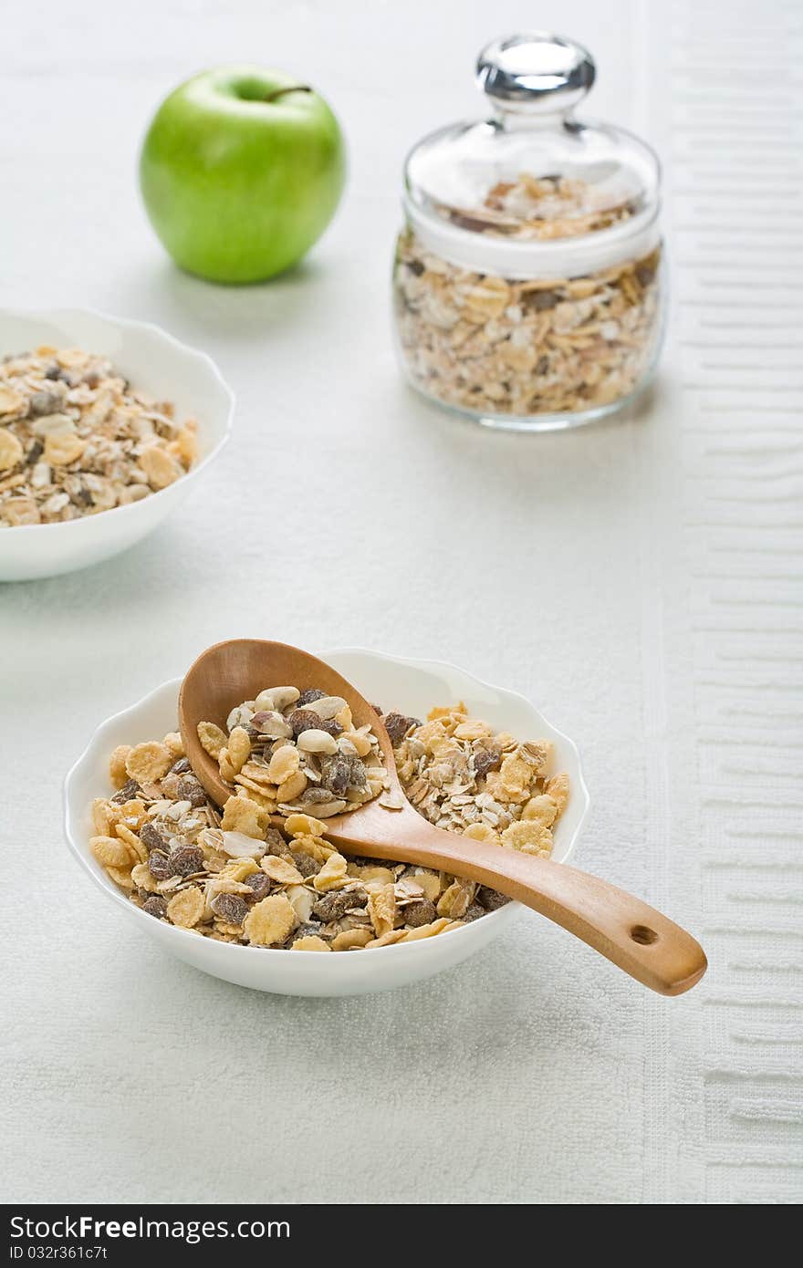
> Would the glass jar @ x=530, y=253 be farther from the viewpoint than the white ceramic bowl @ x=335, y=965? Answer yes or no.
Yes.
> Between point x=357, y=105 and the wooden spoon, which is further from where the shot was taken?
point x=357, y=105
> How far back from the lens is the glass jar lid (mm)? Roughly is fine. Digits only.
860
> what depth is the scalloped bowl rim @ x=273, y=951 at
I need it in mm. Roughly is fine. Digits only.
602
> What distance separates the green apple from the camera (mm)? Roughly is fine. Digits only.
955
